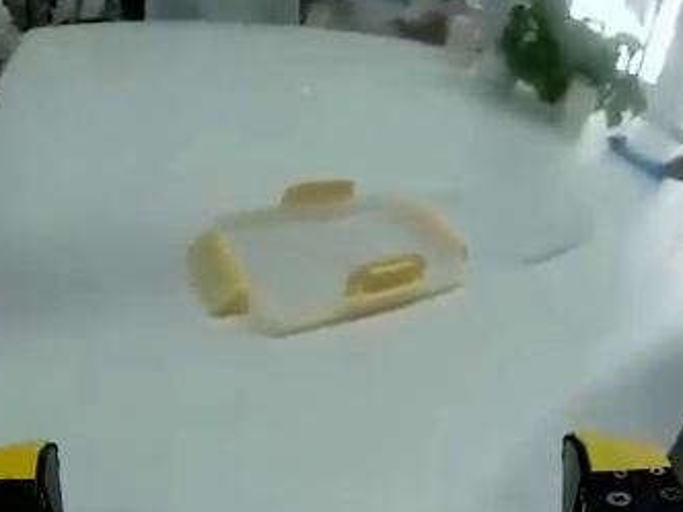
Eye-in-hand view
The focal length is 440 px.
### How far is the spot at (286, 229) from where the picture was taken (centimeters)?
Close to 33.0cm.

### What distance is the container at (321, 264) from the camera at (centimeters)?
The container at (321, 264) sits about 30.6cm away.

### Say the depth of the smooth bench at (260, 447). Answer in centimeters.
It's about 19.1cm away.

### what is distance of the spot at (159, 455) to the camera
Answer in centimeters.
Approximately 17.3cm.

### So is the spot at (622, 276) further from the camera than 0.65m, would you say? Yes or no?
no

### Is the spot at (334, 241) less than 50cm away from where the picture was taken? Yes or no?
yes

